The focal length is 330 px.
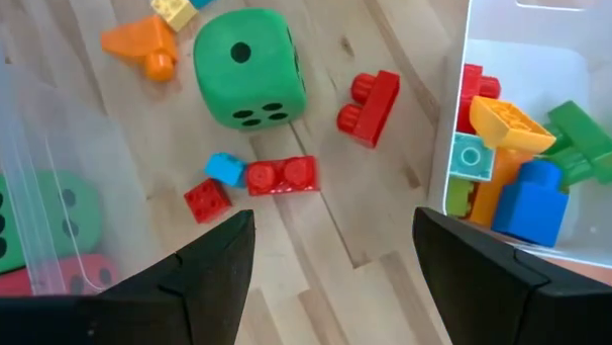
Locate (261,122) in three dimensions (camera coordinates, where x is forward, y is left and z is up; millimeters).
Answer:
(305, 41, 46)

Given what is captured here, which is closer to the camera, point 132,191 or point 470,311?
point 470,311

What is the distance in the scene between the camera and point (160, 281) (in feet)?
0.205

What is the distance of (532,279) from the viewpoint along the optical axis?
6.1cm

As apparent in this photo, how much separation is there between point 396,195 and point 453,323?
0.732 feet

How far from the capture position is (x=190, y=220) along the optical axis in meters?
0.325

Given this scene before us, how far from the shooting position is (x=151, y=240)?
32.8 cm

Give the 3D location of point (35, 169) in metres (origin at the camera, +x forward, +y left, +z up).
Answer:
(0.204, 0.168, 0.002)

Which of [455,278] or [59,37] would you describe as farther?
[59,37]

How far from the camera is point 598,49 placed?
0.934ft

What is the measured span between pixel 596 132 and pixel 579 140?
1.1 centimetres

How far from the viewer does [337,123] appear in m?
0.298

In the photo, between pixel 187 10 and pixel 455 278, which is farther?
pixel 187 10

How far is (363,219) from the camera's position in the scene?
11.90 inches

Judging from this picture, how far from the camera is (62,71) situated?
14.54 inches

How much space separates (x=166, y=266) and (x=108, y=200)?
0.324m

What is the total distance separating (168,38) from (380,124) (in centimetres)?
23.3

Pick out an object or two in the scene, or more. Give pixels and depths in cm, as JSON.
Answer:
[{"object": "small blue block", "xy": [224, 168], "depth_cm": 29.5}, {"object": "small red block", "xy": [207, 199], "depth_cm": 30.6}, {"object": "red two-stud block", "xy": [282, 177], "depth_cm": 28.6}]
